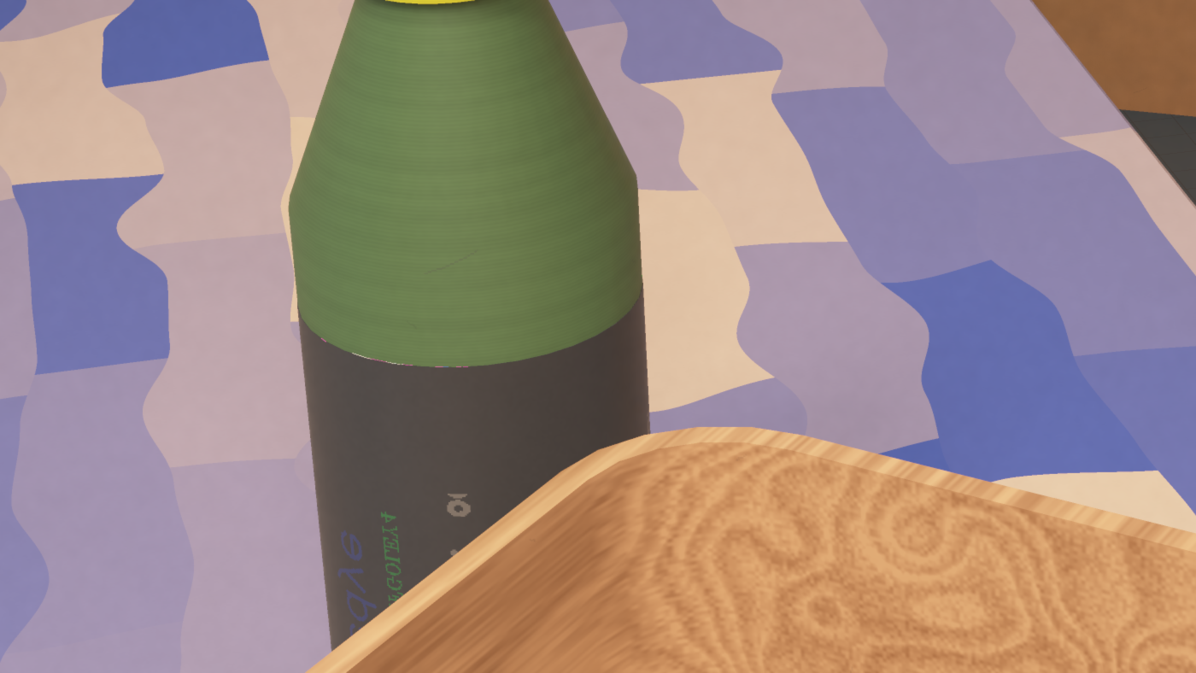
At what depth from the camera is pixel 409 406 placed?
18.86 inches

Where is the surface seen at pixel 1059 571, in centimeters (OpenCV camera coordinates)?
(6.1, 3.1, 44.2)

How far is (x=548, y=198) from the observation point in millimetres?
470

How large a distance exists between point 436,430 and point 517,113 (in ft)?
0.15

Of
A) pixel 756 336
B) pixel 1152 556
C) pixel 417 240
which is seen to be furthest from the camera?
pixel 756 336

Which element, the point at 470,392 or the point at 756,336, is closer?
the point at 470,392

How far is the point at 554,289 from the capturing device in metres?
0.47

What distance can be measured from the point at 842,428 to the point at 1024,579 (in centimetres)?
20.6

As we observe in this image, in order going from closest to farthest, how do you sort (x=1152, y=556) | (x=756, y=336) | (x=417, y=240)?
(x=1152, y=556) < (x=417, y=240) < (x=756, y=336)

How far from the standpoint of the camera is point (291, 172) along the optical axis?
0.78 m

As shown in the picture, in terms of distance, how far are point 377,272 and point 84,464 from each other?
0.20 m

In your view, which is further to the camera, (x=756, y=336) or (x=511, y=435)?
(x=756, y=336)

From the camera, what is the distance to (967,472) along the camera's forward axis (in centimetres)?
63.3

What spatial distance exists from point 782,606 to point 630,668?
0.076 ft

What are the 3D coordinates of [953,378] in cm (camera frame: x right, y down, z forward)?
(7.1, 0.8, 66.7)

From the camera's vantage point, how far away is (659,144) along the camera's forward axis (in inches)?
30.70

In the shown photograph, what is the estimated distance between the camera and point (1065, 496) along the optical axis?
2.044 feet

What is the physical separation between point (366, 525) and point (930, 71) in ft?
1.15

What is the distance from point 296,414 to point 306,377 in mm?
172

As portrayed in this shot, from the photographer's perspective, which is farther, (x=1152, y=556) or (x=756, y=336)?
(x=756, y=336)

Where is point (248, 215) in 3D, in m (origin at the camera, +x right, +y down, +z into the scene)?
(-0.079, -0.027, 0.755)

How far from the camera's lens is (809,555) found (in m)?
0.47

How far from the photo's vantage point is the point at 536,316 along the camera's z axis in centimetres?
47.4
